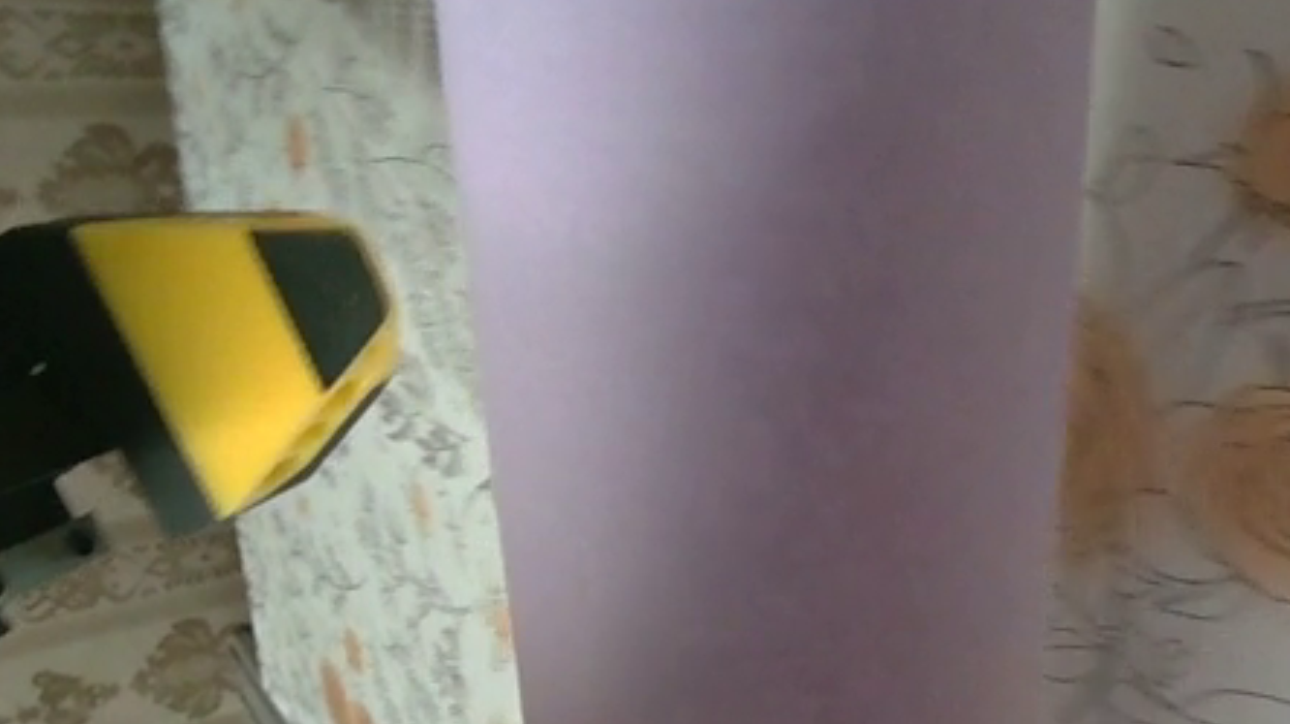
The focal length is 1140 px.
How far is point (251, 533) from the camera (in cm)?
57.9
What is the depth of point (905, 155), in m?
0.052
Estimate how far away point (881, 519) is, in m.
0.058
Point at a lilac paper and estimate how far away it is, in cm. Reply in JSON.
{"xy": [768, 10], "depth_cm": 4.9}
